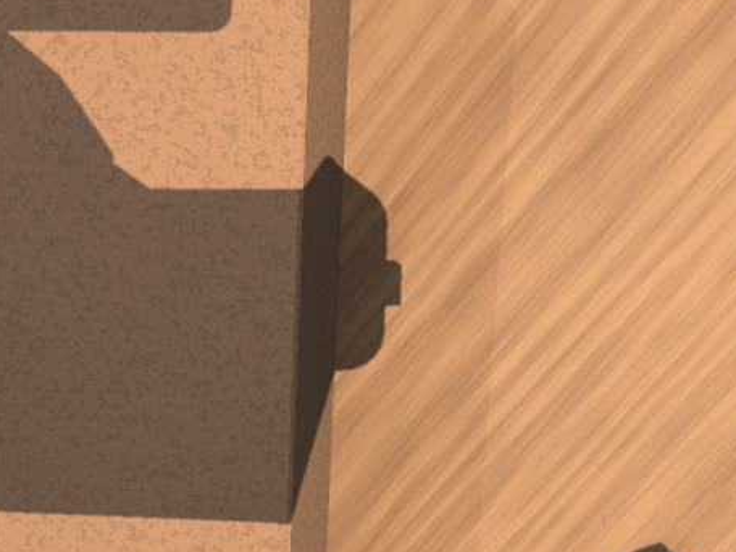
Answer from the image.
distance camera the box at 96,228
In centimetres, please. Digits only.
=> 14.5
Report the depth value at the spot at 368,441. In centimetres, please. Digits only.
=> 22.4
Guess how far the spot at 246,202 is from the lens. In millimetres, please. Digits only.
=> 142
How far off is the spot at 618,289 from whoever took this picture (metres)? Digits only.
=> 0.208
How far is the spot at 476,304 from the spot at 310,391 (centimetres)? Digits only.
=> 6.6
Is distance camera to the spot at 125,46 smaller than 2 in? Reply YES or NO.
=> NO.
